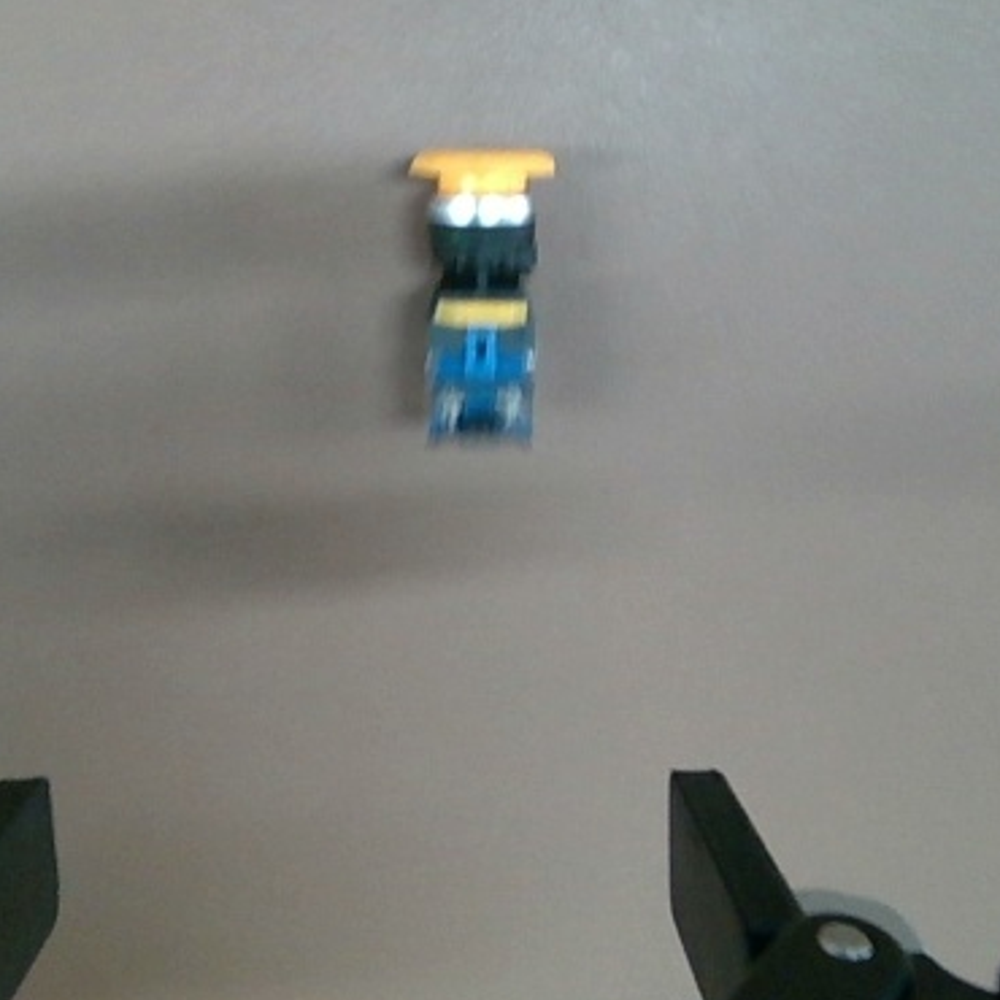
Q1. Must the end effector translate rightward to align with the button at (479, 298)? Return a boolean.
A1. True

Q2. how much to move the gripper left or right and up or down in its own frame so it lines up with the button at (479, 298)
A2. 2.6 centimetres right, then 7.6 centimetres up

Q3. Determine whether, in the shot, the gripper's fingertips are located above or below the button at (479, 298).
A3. Below

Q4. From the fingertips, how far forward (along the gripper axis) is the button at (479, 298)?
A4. 13.2 centimetres

